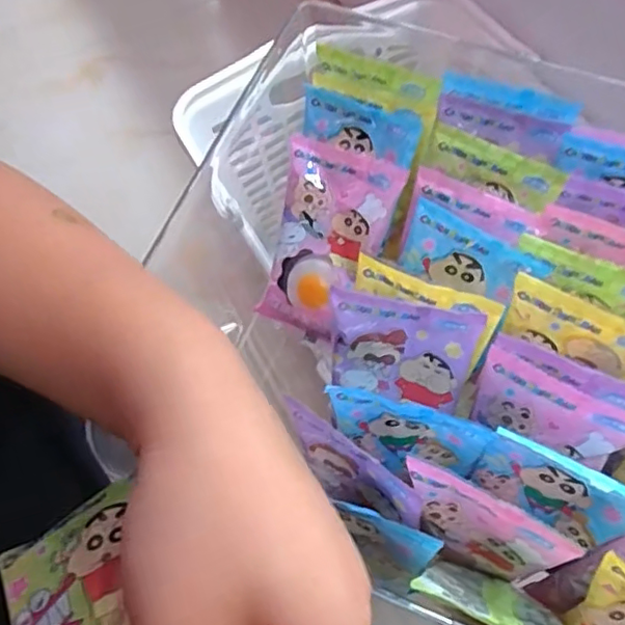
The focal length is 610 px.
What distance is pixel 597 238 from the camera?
1.048ft

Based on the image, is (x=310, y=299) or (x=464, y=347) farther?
(x=310, y=299)

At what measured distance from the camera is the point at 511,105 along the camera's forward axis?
0.346 meters

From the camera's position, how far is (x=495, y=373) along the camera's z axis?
0.967 feet

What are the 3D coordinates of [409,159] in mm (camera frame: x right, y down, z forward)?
(59, -90, 365)

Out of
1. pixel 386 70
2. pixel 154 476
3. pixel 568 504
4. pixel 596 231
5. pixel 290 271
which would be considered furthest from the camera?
pixel 290 271

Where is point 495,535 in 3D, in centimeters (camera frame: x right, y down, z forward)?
(8.5, 10.2, 27.2)

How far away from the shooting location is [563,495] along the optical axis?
279mm

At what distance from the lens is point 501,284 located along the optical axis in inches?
13.04

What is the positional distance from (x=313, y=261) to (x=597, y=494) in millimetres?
216

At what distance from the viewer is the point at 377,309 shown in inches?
12.31

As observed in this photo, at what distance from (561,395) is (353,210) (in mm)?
170

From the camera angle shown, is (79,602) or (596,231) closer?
(79,602)

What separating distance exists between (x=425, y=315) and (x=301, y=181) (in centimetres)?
13.2

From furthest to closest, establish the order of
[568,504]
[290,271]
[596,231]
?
[290,271] → [596,231] → [568,504]

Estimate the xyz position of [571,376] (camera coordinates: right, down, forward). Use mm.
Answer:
(124, 31, 284)

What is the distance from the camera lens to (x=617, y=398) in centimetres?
28.0

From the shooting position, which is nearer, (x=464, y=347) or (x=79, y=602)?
(x=79, y=602)

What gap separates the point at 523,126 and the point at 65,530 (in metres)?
0.308

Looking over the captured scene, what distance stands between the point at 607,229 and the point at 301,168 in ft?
0.599

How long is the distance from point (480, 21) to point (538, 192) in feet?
1.103

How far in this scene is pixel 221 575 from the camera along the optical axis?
14.6 cm

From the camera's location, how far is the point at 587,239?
32.2 cm
